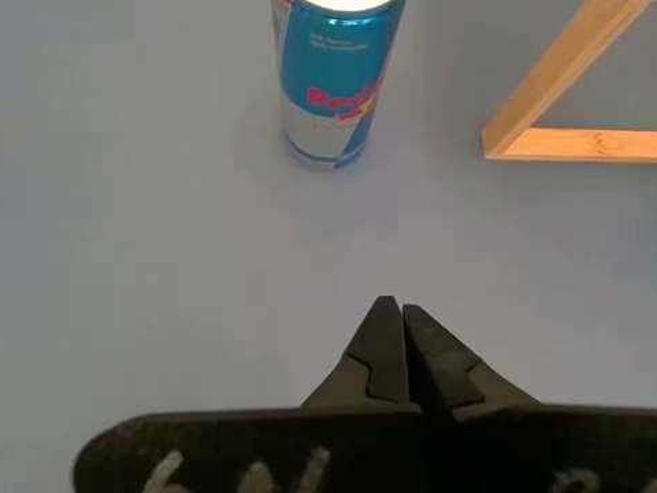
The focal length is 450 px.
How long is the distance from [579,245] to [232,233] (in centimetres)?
21.8

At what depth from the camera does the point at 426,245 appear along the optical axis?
268mm

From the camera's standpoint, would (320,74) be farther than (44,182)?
No

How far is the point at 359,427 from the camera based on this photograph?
0.04m

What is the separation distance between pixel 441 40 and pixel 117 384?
0.29 meters

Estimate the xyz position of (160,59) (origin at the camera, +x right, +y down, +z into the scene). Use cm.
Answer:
(-10.6, -11.9, 28.8)

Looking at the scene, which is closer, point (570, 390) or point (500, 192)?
point (570, 390)

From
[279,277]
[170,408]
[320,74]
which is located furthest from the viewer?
[279,277]

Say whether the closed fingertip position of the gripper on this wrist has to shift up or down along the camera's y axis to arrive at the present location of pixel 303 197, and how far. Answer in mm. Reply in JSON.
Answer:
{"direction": "up", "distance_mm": 48}

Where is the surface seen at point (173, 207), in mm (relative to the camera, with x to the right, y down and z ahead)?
(-90, -23, 265)

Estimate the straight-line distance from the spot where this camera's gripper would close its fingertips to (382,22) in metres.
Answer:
0.11

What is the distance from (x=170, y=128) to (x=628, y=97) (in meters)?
0.32

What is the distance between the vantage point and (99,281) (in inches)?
9.88

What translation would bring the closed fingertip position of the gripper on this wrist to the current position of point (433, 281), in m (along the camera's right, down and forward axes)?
(0.045, 0.002, 0.155)

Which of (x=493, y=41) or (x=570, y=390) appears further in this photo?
(x=493, y=41)

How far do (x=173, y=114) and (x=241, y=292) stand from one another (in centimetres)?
12.0

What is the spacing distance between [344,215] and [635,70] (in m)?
0.25

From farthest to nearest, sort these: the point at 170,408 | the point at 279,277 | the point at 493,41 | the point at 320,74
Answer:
the point at 493,41, the point at 279,277, the point at 170,408, the point at 320,74

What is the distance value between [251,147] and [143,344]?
0.424 feet

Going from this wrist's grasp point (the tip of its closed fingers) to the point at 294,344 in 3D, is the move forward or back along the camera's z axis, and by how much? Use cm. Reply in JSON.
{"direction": "forward", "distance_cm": 13.9}

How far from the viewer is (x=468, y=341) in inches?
9.96

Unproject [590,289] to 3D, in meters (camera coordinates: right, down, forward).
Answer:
(0.165, 0.027, 0.266)

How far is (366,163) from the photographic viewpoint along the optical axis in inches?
11.00

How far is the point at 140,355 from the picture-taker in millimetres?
240

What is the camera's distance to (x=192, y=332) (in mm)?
246

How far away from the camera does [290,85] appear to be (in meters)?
0.20

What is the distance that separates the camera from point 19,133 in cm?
27.1
